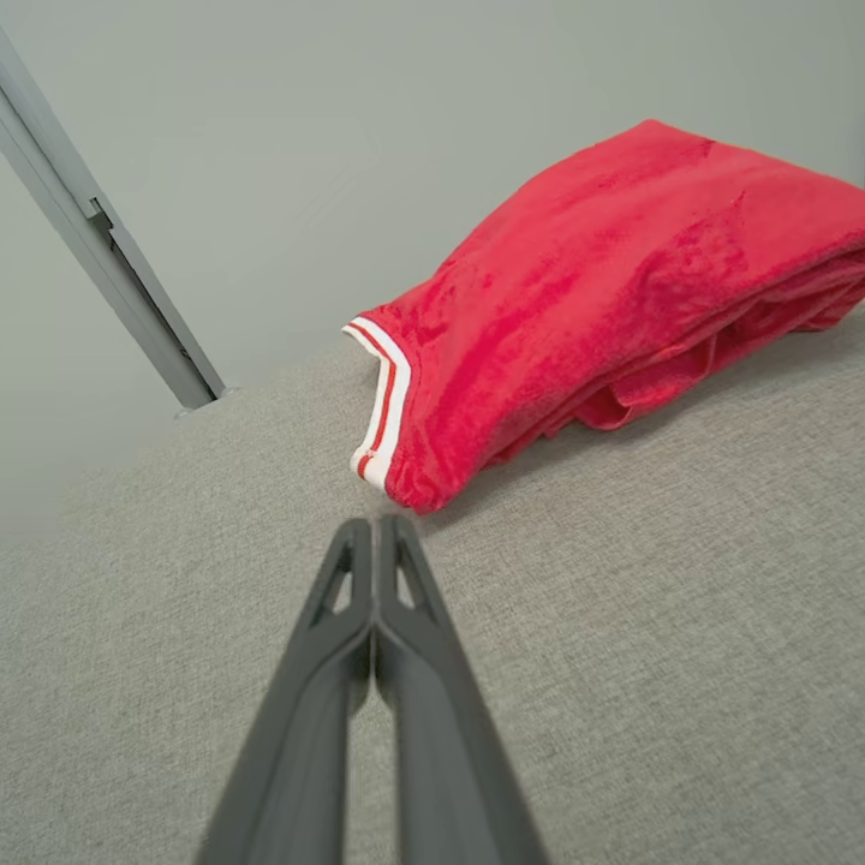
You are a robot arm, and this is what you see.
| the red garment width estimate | 19.6 cm. |
